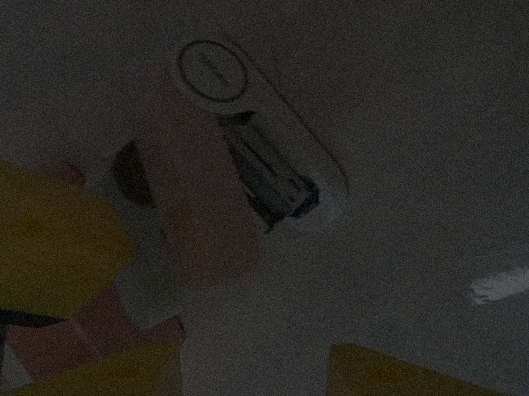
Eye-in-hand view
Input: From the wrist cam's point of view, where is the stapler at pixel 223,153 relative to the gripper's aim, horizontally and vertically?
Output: I'd say 0.8 centimeters left and 1.2 centimeters up.
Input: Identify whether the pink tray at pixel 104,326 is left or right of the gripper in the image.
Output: The answer is left.
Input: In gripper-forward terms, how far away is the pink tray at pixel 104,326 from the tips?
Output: Something like 12.1 centimeters.
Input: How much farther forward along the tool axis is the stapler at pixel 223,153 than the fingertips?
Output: Around 6.3 centimeters to go.
